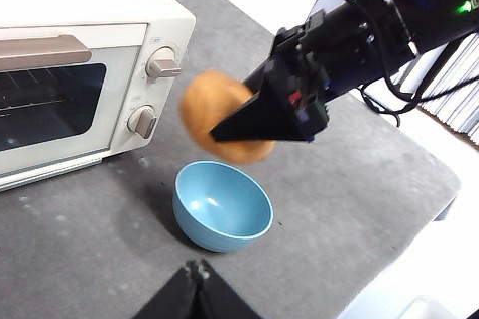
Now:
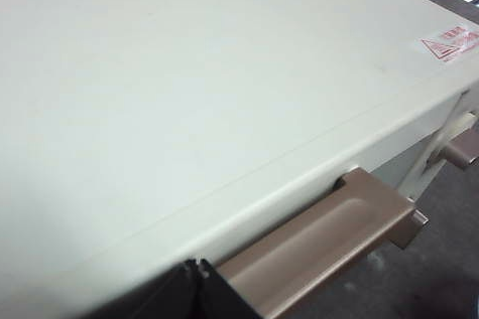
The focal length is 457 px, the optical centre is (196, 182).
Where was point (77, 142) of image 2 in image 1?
out of view
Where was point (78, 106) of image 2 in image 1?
out of view
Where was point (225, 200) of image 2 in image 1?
out of view
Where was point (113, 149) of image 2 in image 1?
out of view
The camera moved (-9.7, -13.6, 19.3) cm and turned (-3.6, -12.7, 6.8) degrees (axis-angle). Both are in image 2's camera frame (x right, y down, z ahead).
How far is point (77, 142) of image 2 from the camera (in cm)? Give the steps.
In image 1: out of view, so can't triangulate
Depth ≈ 16.5 cm
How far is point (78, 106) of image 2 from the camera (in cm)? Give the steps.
In image 1: out of view, so can't triangulate
Depth ≈ 17.9 cm
